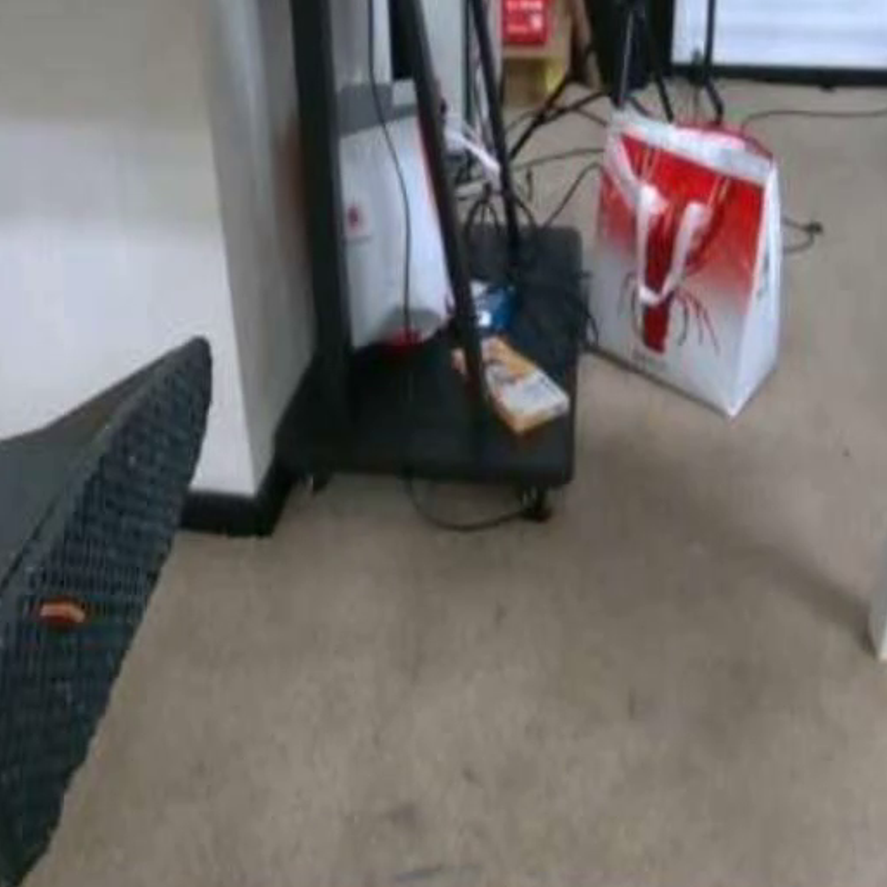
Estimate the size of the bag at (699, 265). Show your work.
Actual size ≈ 30.9 cm
Edges: (595, 256), (779, 273)
Size in the image = √((779 - 595)² + (273 - 256)²) = 185 px
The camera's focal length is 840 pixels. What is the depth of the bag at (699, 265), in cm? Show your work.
Distance = focal length · actual size / size in the image = 840 · 30.9 / 185 = 140.3 cm
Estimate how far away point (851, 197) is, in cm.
196.1
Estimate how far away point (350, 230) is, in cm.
120.3
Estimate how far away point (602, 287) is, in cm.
149.4
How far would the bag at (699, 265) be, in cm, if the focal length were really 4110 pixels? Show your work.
Distance = focal length · actual size / size in the image = 4110 · 30.9 / 185 = 686.5 cm
